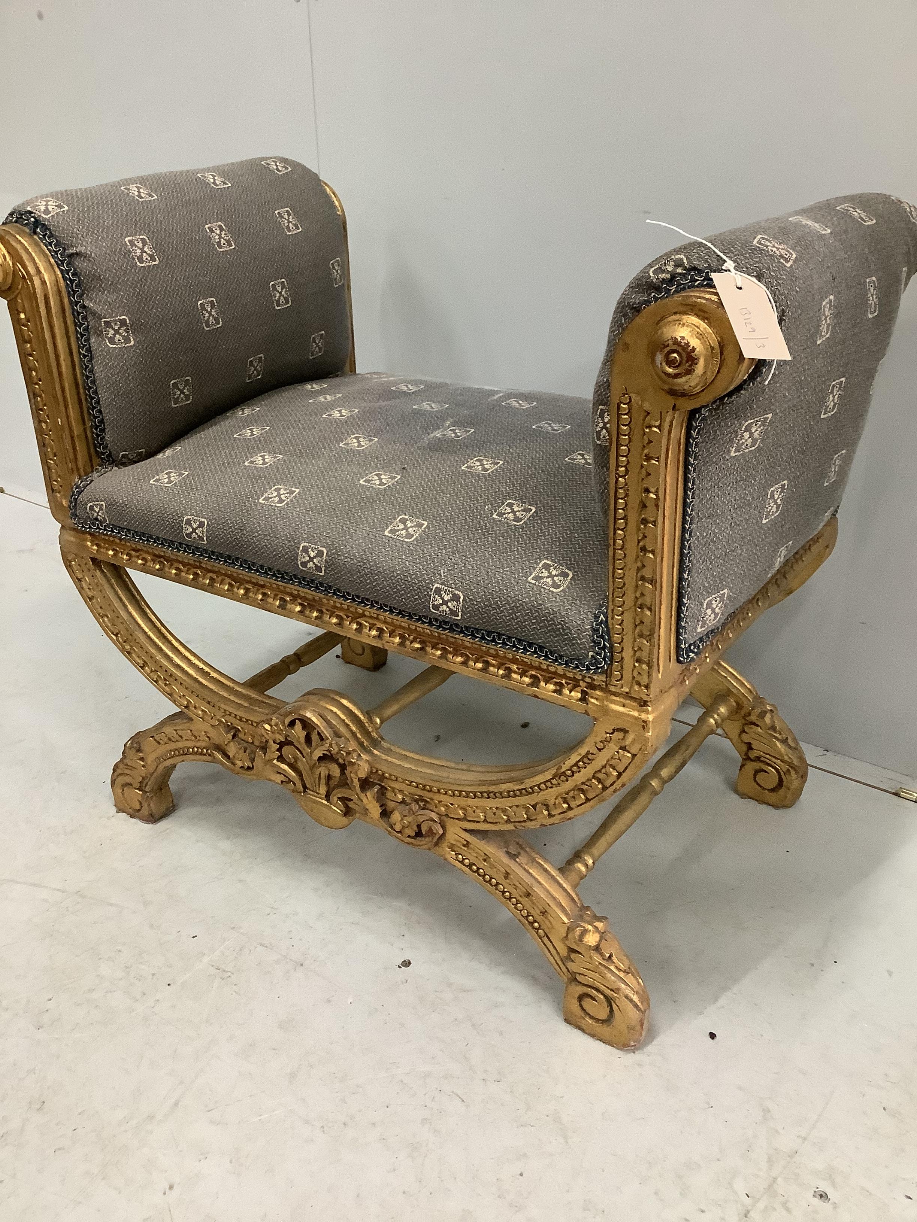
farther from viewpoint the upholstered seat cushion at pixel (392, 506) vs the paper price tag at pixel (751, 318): the upholstered seat cushion
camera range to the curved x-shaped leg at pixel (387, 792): 1.47 m
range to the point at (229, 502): 1.43 m
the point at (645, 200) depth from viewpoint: 1.69 m
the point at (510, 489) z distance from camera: 1.38 m
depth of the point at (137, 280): 1.46 m
